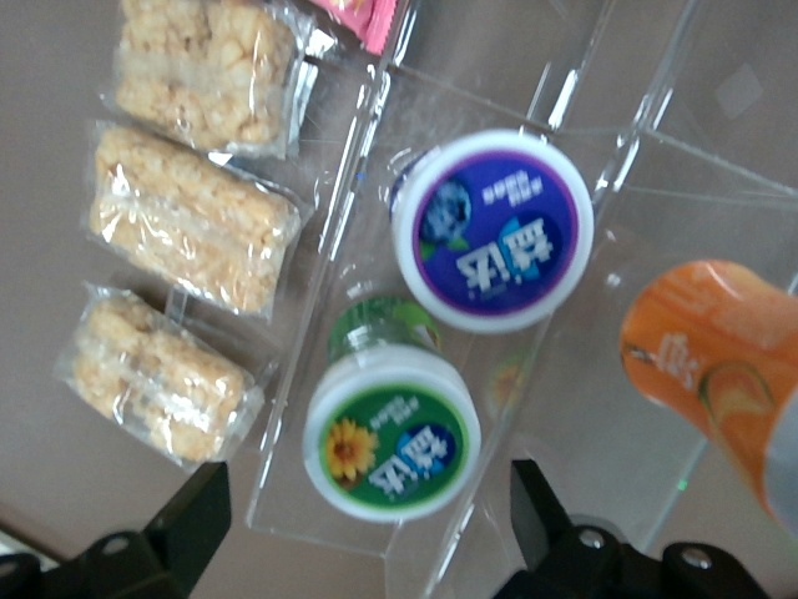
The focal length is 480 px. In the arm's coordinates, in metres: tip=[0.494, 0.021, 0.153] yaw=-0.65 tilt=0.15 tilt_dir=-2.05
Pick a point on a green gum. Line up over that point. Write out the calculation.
Green gum: pixel (390, 431)
Spot straight below the gripper: (374, 465)
Error right in the picture: about 0.006 m
Error up in the picture: about 0.017 m
Picture right, in the arm's axes = (cos(yaw), sin(yaw)) = (cos(-0.65), sin(-0.65)) = (0.796, -0.605)
Picture up, in the arm's axes = (-sin(yaw), cos(yaw)) = (0.605, 0.796)
Move = error right * picture right + error up * picture up = 0.006 * (0.796, -0.605) + 0.017 * (0.605, 0.796) = (0.015, 0.010) m
Goal = tip + move = (0.494, 0.021) + (0.015, 0.010) = (0.509, 0.031) m
Length of the move = sqrt(0.015^2 + 0.010^2) = 0.018 m
Lined up already (within 0.02 m)? 0.018 < 0.02, so yes
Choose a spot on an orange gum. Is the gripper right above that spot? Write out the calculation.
Orange gum: pixel (711, 373)
Spot straight below the gripper: (374, 465)
Error right in the picture: about 0.086 m
Error up in the picture: about 0.040 m
Picture right, in the arm's axes = (cos(yaw), sin(yaw)) = (cos(-0.65), sin(-0.65)) = (0.796, -0.605)
Picture up, in the arm's axes = (-sin(yaw), cos(yaw)) = (0.605, 0.796)
Move = error right * picture right + error up * picture up = 0.086 * (0.796, -0.605) + 0.040 * (0.605, 0.796) = (0.093, -0.020) m
Goal = tip + move = (0.494, 0.021) + (0.093, -0.020) = (0.587, 0.001) m
Length of the move = sqrt(0.093^2 + (-0.020)^2) = 0.095 m
Lined up (within 0.02 m)? 0.095 >= 0.02, so no
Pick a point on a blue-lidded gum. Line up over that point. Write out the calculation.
Blue-lidded gum: pixel (493, 230)
Spot straight below the gripper: (374, 465)
Error right in the picture: about 0.035 m
Error up in the picture: about 0.075 m
Picture right, in the arm's axes = (cos(yaw), sin(yaw)) = (cos(-0.65), sin(-0.65)) = (0.796, -0.605)
Picture up, in the arm's axes = (-sin(yaw), cos(yaw)) = (0.605, 0.796)
Move = error right * picture right + error up * picture up = 0.035 * (0.796, -0.605) + 0.075 * (0.605, 0.796) = (0.073, 0.039) m
Goal = tip + move = (0.494, 0.021) + (0.073, 0.039) = (0.567, 0.060) m
Length of the move = sqrt(0.073^2 + 0.039^2) = 0.083 m
Lined up already (within 0.02 m)? 0.083 >= 0.02, so no
